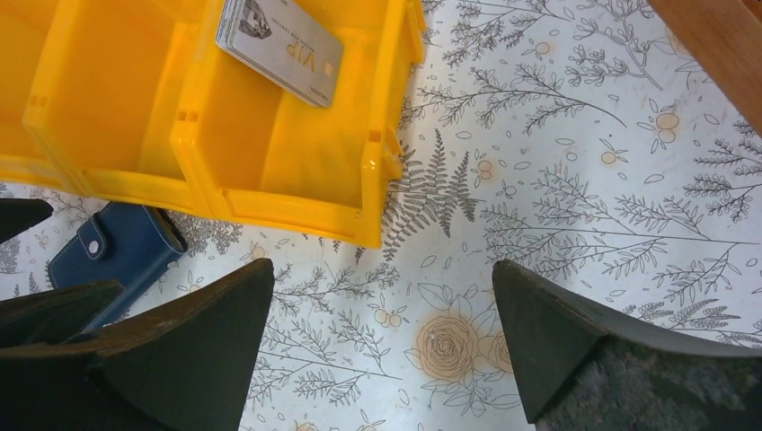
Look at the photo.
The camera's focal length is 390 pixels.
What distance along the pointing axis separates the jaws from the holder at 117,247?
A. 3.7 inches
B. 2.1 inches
A. 3.7 inches
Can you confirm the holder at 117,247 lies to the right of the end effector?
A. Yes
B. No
B. No
